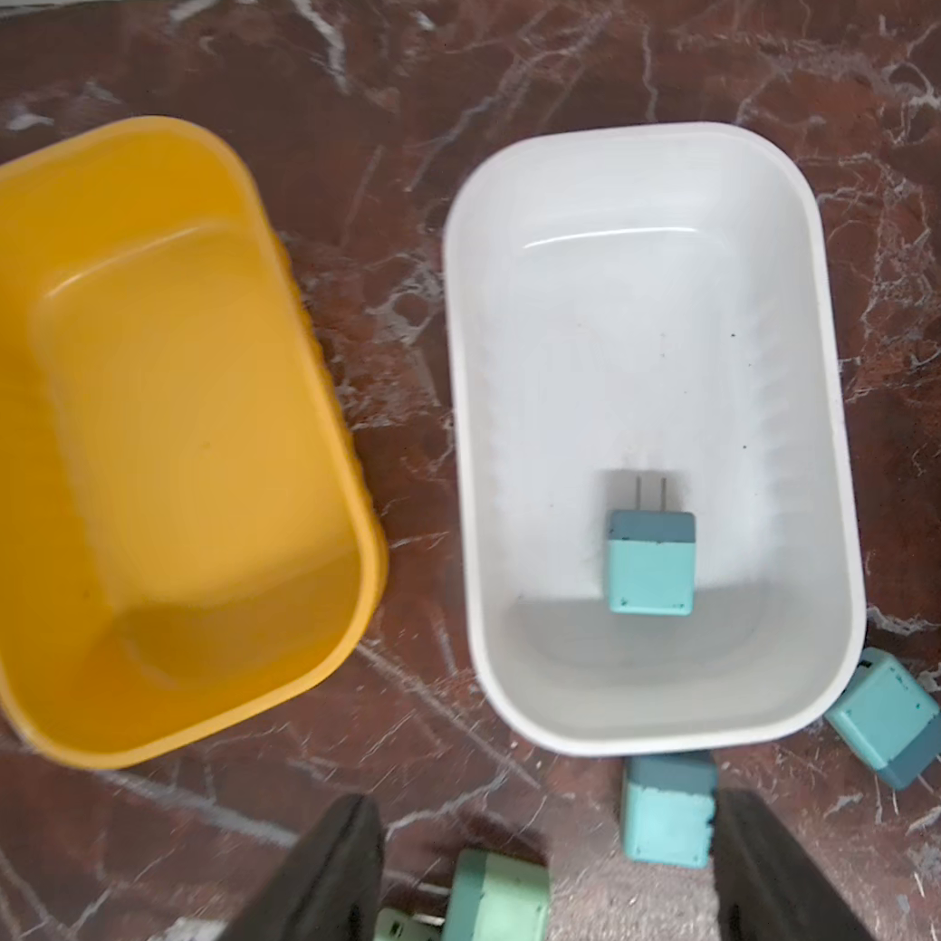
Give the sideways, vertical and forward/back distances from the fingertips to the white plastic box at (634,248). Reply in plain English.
1.9 in right, 1.7 in up and 11.0 in forward to reach the white plastic box at (634,248).
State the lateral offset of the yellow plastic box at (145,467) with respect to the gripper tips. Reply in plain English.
It's 8.1 in left.
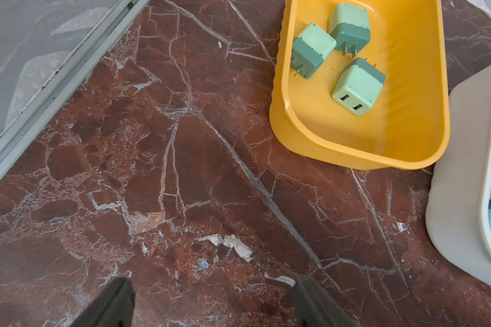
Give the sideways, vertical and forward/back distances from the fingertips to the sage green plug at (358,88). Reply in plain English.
6.3 in right, 1.2 in up and 7.9 in forward to reach the sage green plug at (358,88).
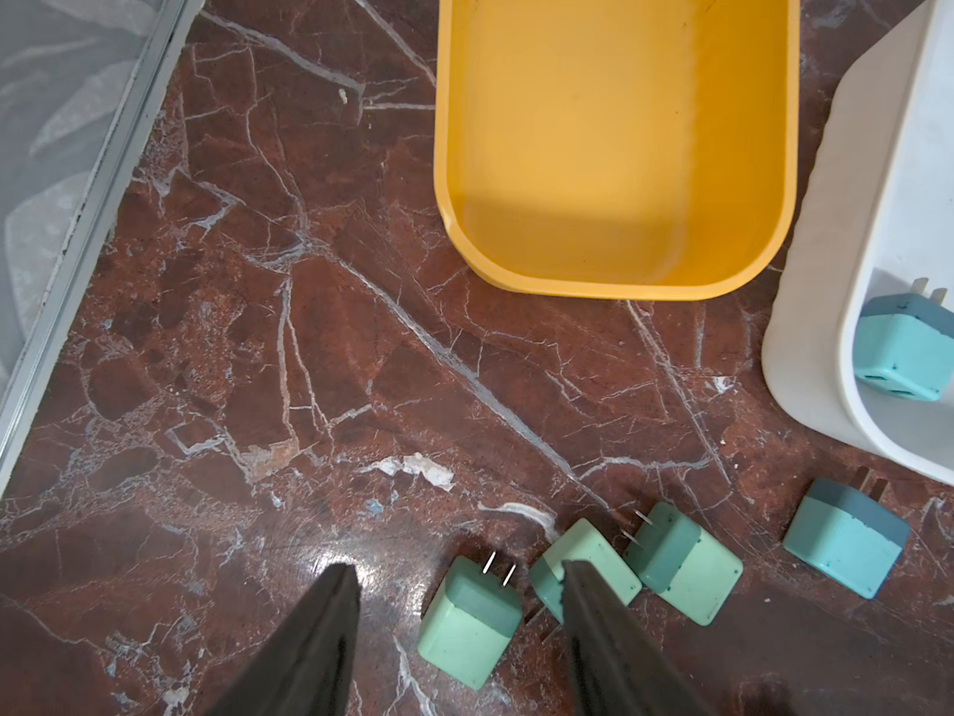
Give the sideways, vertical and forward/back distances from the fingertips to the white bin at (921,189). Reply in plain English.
11.3 in right, 2.4 in up and 8.0 in forward to reach the white bin.
